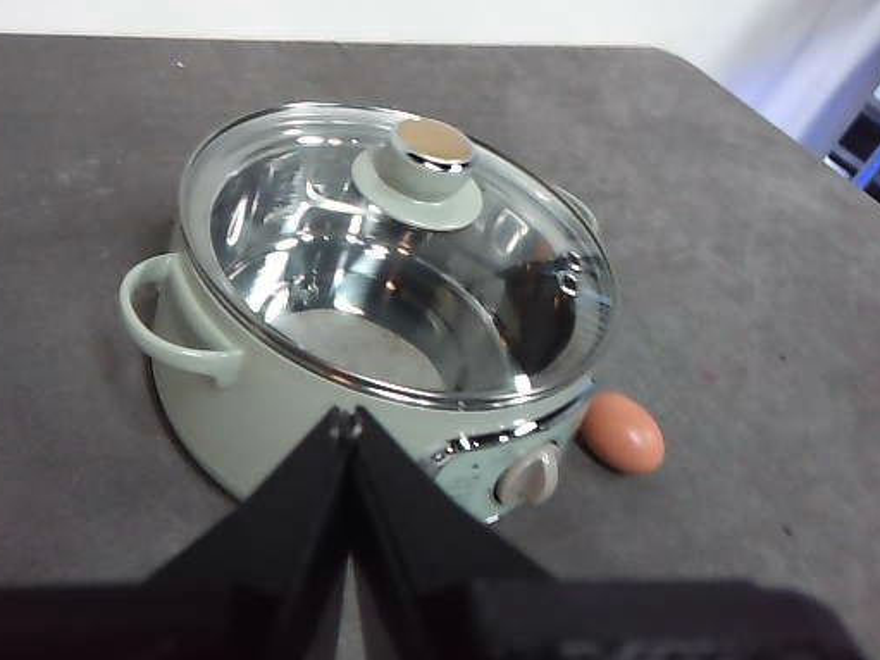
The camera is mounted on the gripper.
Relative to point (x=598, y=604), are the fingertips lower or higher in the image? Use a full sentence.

In the image, the fingertips appear higher than point (x=598, y=604).

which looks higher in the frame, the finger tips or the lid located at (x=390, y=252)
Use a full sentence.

The lid located at (x=390, y=252) is higher in the frame.

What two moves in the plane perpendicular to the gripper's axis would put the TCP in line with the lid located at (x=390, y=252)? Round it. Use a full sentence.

To line the gripper up with the lid located at (x=390, y=252) in its own frame, it should move 3 cm to the right and 10 cm down.

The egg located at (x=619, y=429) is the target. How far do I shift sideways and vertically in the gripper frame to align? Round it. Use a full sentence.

To center the egg located at (x=619, y=429) on the tool axis, the gripper moves 17 cm to the right and 20 cm down.

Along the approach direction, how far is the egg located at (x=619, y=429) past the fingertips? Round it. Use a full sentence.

Projected onto the approach axis, the distance from the fingertips to the egg located at (x=619, y=429) comes to 32 cm.

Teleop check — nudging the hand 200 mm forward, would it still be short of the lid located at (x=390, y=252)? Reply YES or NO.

YES

